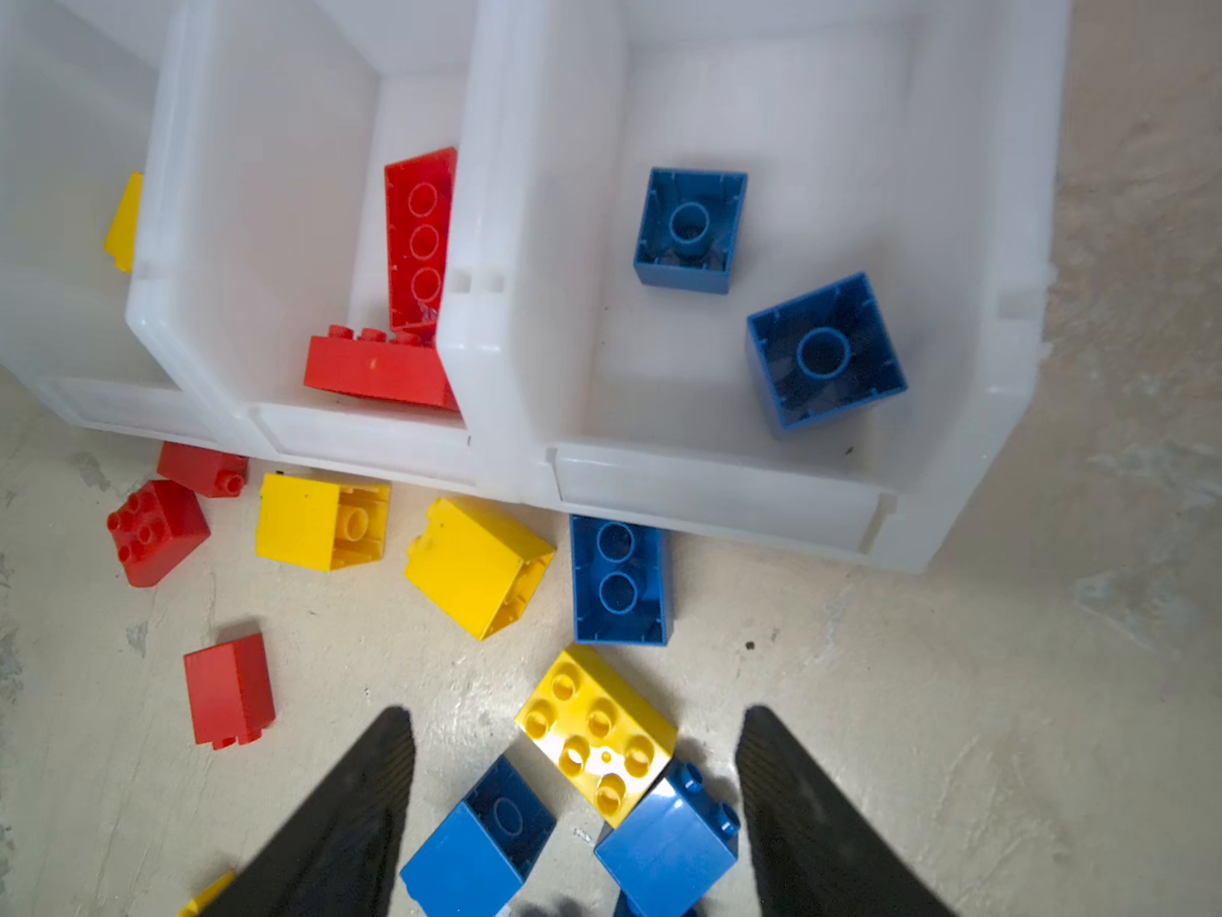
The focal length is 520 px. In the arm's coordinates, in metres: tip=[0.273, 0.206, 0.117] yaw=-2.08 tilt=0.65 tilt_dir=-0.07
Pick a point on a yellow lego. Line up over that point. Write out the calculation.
Yellow lego: pixel (592, 725)
Spot straight below the gripper: (655, 642)
Offset right in the image: about -0.022 m
Offset up in the image: about -0.028 m
Image right, in the arm's axes = (cos(yaw), sin(yaw)) = (cos(-2.08), sin(-2.08)) = (-0.487, -0.873)
Image up, in the arm's axes = (-sin(yaw), cos(yaw)) = (0.873, -0.487)
Move = offset right * image right + offset up * image up = -0.022 * (-0.487, -0.873) + (-0.028) * (0.873, -0.487) = (-0.014, 0.033) m
New position = tip + move = (0.273, 0.206) + (-0.014, 0.033) = (0.259, 0.239) m
Length of the move = sqrt((-0.014)^2 + 0.033^2) = 0.036 m
Lined up already (within 0.02 m)? 0.036 >= 0.02, so no
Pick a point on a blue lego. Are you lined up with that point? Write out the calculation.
Blue lego: pixel (695, 203)
Spot straight below the gripper: (655, 642)
Offset right in the image: about 0.016 m
Offset up in the image: about 0.142 m
Image right, in the arm's axes = (cos(yaw), sin(yaw)) = (cos(-2.08), sin(-2.08)) = (-0.487, -0.873)
Image up, in the arm's axes = (-sin(yaw), cos(yaw)) = (0.873, -0.487)
Move = offset right * image right + offset up * image up = 0.016 * (-0.487, -0.873) + 0.142 * (0.873, -0.487) = (0.116, -0.083) m
New position = tip + move = (0.273, 0.206) + (0.116, -0.083) = (0.389, 0.123) m
Length of the move = sqrt(0.116^2 + (-0.083)^2) = 0.143 m
Lined up (within 0.02 m)? 0.143 >= 0.02, so no
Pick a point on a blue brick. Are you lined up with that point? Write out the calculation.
Blue brick: pixel (469, 870)
Spot straight below the gripper: (655, 642)
Offset right in the image: about -0.063 m
Offset up in the image: about -0.073 m
Image right, in the arm's axes = (cos(yaw), sin(yaw)) = (cos(-2.08), sin(-2.08)) = (-0.487, -0.873)
Image up, in the arm's axes = (-sin(yaw), cos(yaw)) = (0.873, -0.487)
Move = offset right * image right + offset up * image up = -0.063 * (-0.487, -0.873) + (-0.073) * (0.873, -0.487) = (-0.033, 0.091) m
New position = tip + move = (0.273, 0.206) + (-0.033, 0.091) = (0.240, 0.297) m
Length of the move = sqrt((-0.033)^2 + 0.091^2) = 0.097 m
Lined up (within 0.02 m)? 0.097 >= 0.02, so no
